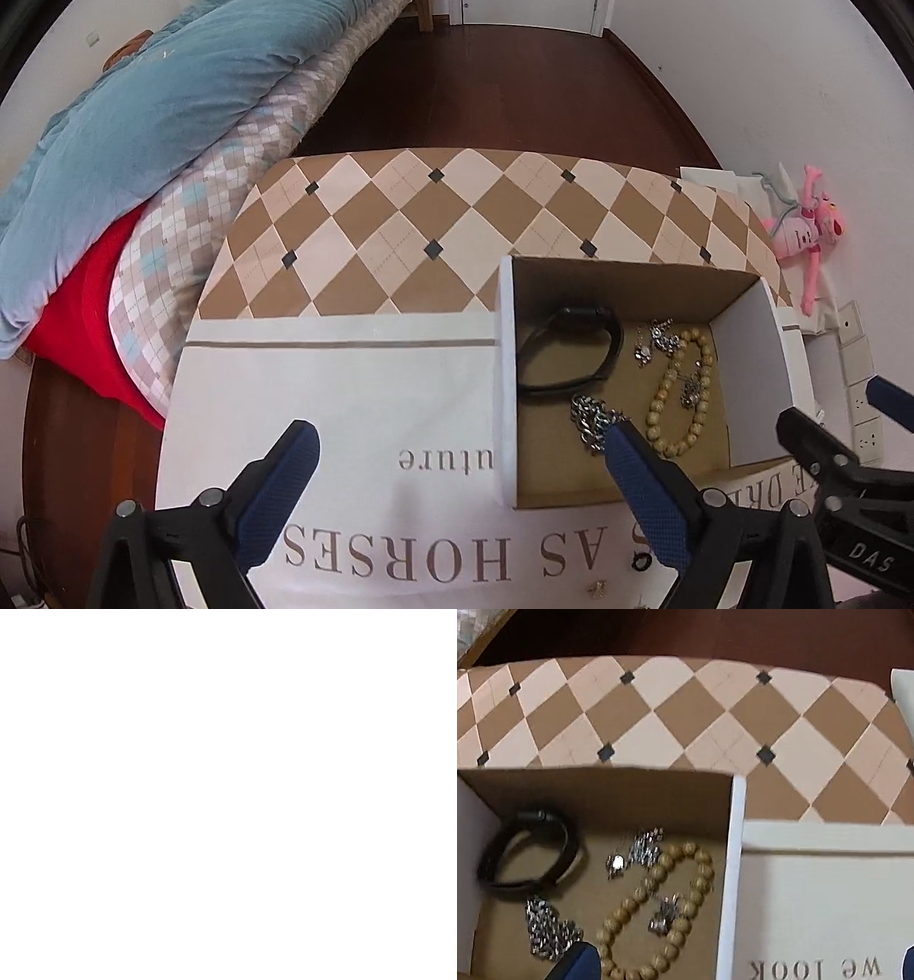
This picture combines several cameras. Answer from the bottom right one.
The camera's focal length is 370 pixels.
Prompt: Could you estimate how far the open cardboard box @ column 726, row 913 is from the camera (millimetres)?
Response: approximately 141 mm

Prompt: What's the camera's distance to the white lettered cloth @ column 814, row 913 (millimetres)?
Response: approximately 204 mm

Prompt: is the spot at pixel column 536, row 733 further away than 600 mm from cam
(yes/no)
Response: no

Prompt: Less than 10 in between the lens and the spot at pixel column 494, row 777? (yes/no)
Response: yes

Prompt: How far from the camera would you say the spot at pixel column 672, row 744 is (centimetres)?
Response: approximately 27.7 cm

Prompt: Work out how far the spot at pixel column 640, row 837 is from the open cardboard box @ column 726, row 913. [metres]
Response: approximately 0.106 m

